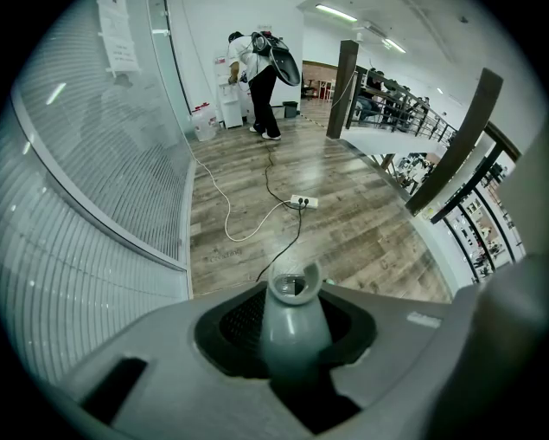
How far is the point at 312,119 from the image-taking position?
216.0cm

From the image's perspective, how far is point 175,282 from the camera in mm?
599

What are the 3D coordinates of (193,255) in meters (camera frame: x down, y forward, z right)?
(0.242, 0.808, -0.561)

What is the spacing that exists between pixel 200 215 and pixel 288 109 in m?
2.531

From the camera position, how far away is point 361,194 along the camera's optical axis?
1034 millimetres

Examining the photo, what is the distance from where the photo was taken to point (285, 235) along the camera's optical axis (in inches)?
33.88

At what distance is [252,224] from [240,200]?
264mm

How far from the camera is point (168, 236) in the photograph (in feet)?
2.228

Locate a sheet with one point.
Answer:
[118, 33]

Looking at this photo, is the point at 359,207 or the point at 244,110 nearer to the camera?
the point at 359,207

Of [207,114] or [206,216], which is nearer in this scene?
[206,216]

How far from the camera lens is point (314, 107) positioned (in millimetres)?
2834

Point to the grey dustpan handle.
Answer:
(293, 315)

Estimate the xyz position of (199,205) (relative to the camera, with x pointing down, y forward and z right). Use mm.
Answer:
(-123, 1046, -653)

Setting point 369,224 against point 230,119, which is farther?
point 230,119

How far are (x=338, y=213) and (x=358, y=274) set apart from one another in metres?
0.457

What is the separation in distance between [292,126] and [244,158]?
1.243m

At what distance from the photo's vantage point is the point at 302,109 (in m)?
2.673

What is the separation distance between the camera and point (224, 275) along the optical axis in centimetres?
73.2
